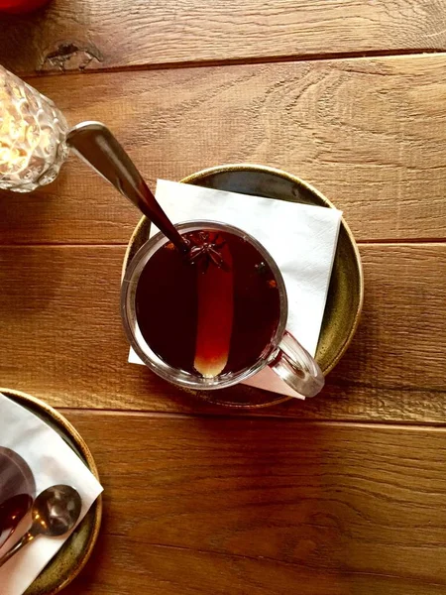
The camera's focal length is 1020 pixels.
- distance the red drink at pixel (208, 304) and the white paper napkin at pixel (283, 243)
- about 5.9 cm
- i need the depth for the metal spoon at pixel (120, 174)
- about 47.1 cm
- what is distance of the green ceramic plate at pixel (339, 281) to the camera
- about 60.7 cm
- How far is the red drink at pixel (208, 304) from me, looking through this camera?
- about 59.3 cm
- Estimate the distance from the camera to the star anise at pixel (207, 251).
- about 58.8 cm
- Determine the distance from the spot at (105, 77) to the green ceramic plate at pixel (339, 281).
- about 19.8 cm
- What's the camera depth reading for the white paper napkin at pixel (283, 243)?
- about 60.6 cm
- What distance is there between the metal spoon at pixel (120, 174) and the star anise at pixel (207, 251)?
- about 12.7 cm
